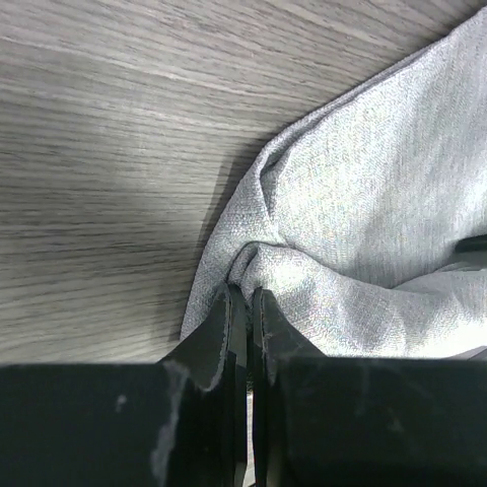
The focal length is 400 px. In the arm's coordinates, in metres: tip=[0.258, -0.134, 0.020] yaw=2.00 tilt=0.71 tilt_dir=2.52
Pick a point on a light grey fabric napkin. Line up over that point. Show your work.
Light grey fabric napkin: at (344, 220)
Spot straight below the gripper: (235, 283)
Offset right in the image ≈ 0.058 m
Offset up in the image ≈ 0.011 m
Image right, in the arm's axes = (cos(yaw), sin(yaw)) = (cos(2.00), sin(2.00)) = (-0.416, 0.909)
Image up, in the arm's axes = (-sin(yaw), cos(yaw)) = (-0.909, -0.416)
Move = offset right × image right + offset up × image up = 0.058 × (-0.416, 0.909) + 0.011 × (-0.909, -0.416) = (-0.034, 0.048) m
New position = tip + move = (0.258, -0.134) + (-0.034, 0.048) = (0.224, -0.086) m
Distance to move = √((-0.034)² + 0.048²) = 0.059 m
Lined up before moving (within 0.02 m)? 0.059 ≥ 0.02, so no
